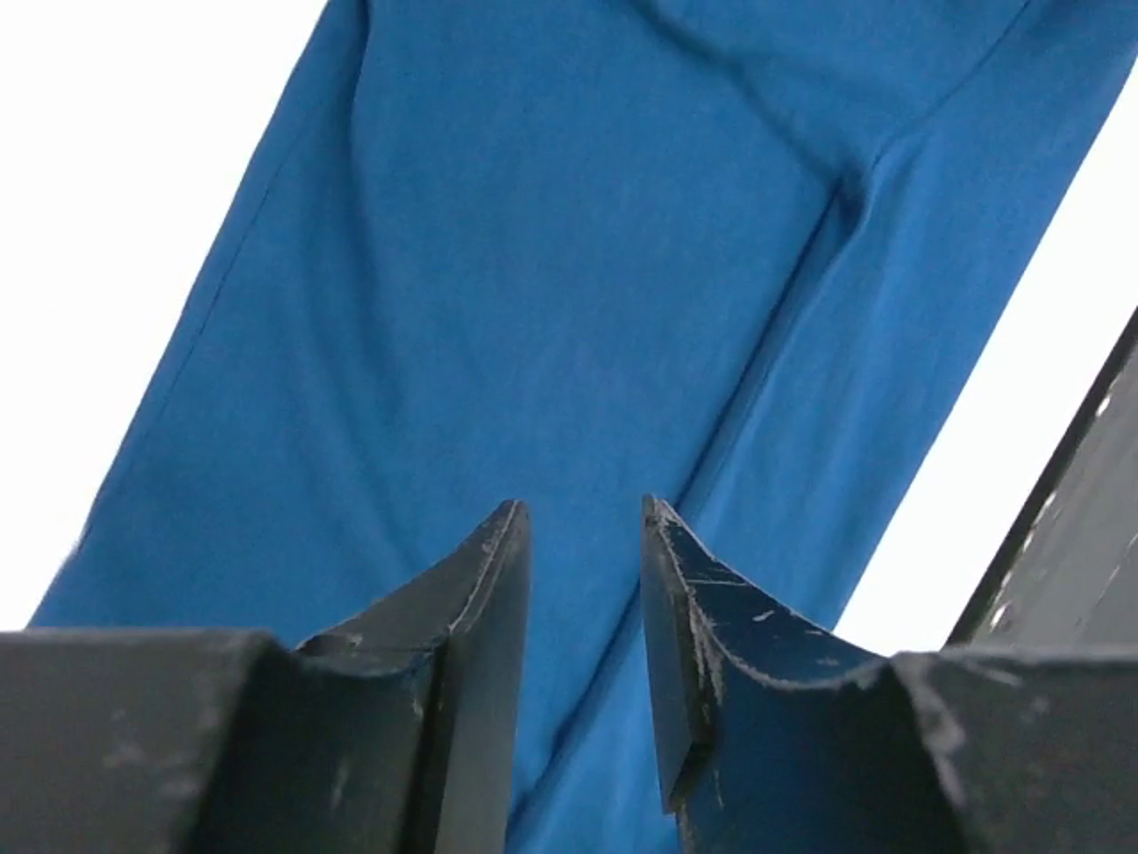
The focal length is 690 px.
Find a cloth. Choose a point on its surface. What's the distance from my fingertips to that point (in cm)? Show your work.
Where the fingertips would meet: at (577, 515), depth ≈ 14.9 cm
Cloth: at (575, 258), depth ≈ 25.6 cm
Ahead = object depth - fingertip depth = 25.6 - 14.9 = 10.7 cm
Right of the fingertips ≈ 0.0 cm
Down from the fingertips ≈ -8.1 cm
Distance = √(ahead² + right² + down²) = √(10.7² + 0.0² + (-8.1)²) = 13.4 cm
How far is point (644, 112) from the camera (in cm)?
24.8
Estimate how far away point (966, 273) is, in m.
0.303
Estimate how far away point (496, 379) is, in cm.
26.0
